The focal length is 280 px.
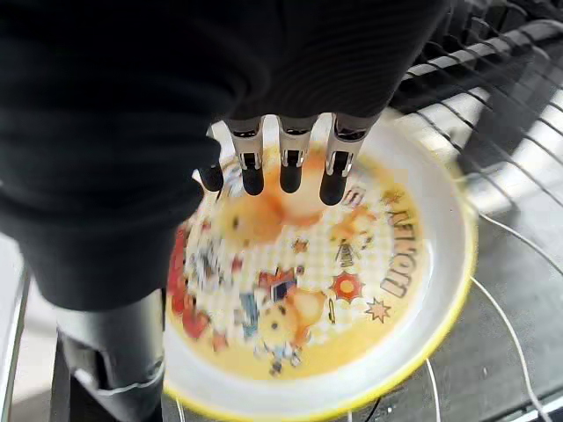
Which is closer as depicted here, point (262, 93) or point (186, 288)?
point (262, 93)

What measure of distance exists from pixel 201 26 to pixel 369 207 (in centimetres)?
16.5

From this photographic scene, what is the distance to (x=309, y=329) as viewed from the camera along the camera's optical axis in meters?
0.170

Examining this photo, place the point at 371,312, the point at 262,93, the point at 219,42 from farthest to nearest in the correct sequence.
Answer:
1. the point at 371,312
2. the point at 262,93
3. the point at 219,42

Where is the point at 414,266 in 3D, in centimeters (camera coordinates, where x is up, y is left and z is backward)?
(-2.6, -9.1, -16.9)

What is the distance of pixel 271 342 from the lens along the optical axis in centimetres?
16.9

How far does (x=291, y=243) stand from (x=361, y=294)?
5.5 cm

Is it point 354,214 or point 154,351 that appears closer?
point 154,351

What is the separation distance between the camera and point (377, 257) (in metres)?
0.179

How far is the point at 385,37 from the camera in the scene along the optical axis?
60mm

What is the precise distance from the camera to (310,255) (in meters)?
0.188

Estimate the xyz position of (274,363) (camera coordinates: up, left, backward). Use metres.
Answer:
(-0.081, -0.005, -0.162)

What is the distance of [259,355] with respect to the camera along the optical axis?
0.540ft

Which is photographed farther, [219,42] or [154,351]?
[154,351]

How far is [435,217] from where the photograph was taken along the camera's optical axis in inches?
6.61

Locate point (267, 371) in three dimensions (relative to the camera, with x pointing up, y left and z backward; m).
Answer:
(-0.084, -0.001, -0.159)

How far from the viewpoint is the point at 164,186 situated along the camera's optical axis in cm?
6.0

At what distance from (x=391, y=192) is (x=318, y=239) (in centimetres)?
5.7

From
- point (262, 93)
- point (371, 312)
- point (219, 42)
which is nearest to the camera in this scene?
point (219, 42)

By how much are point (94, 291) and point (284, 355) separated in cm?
12.7

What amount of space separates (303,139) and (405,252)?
98 millimetres

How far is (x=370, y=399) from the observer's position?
0.140 meters
